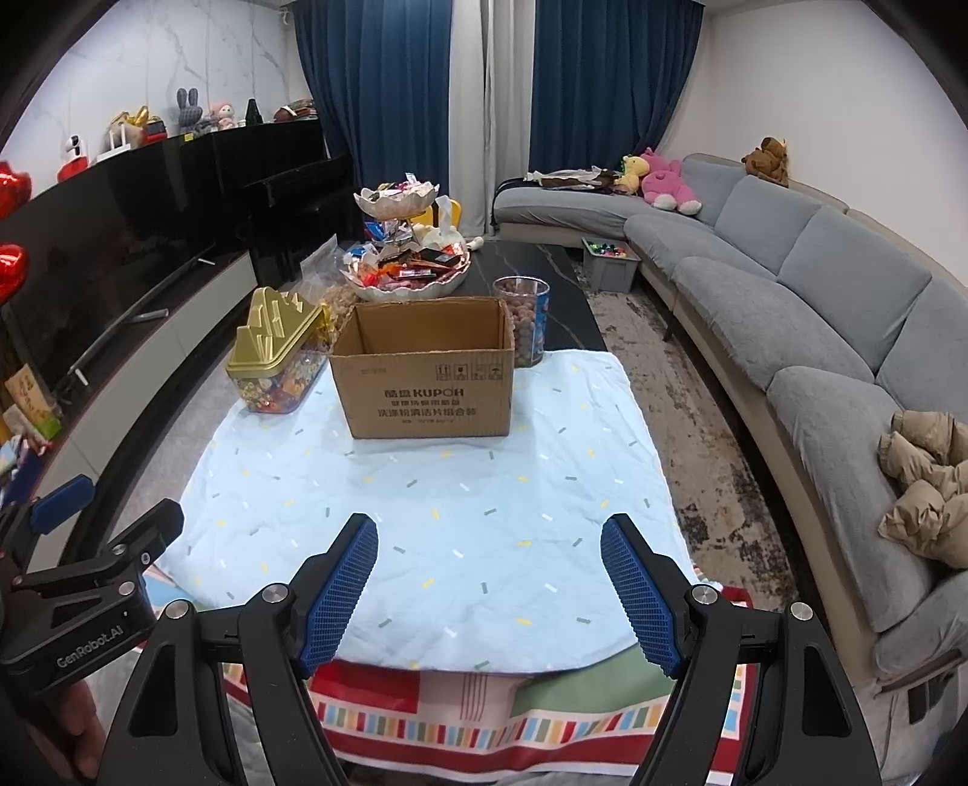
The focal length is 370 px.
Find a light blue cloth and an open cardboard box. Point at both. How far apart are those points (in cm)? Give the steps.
Light blue cloth: pixel (436, 502), depth ≈ 45.5 cm
Open cardboard box: pixel (427, 369), depth ≈ 44.7 cm
Offset in the image plane ≈ 16.5 cm
Depth offset = 45.5 − 44.7 = 0.8 cm
Total distance = √(offset in the image plane² + depth offset²) = √(16.5² + 0.8²) = 16.5 cm
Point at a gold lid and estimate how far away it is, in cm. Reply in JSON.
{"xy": [276, 357], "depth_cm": 51.6}
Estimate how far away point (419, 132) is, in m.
2.05
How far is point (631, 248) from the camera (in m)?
1.79
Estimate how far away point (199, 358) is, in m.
1.27
